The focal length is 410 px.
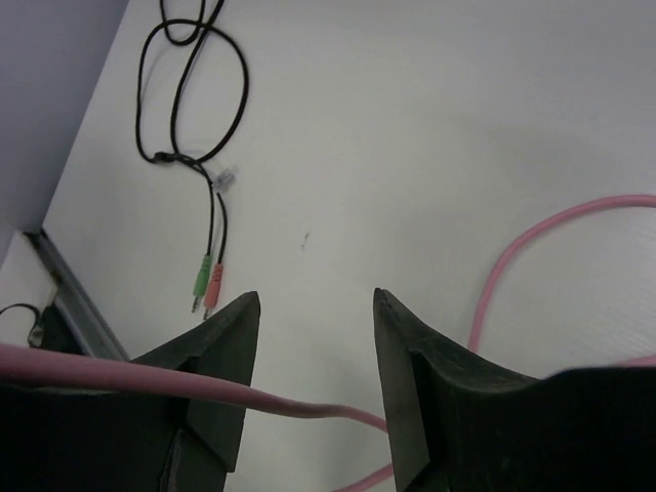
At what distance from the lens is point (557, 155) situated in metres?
0.191

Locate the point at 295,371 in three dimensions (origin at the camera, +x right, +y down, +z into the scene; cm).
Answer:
(-2.2, 7.9, 26.1)

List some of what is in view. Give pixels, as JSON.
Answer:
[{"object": "cable", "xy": [308, 408]}]

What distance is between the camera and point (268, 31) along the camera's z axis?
13.10 inches

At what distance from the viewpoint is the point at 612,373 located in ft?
0.109

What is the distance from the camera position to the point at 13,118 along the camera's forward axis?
20.85 inches

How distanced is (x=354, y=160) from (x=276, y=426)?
0.181 meters

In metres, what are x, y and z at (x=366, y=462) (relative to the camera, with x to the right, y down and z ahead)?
(0.020, 0.119, 0.223)

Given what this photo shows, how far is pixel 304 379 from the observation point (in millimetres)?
256

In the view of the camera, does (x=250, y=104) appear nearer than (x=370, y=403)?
No

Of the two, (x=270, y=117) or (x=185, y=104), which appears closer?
(x=270, y=117)

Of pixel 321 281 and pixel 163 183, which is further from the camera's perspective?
pixel 163 183

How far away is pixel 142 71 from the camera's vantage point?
44.9 centimetres

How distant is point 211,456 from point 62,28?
2.084 ft

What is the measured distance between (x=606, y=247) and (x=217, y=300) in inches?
10.06

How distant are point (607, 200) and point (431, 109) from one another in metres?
0.105

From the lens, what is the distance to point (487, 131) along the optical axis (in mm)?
212

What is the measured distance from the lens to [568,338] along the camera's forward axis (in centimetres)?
17.6
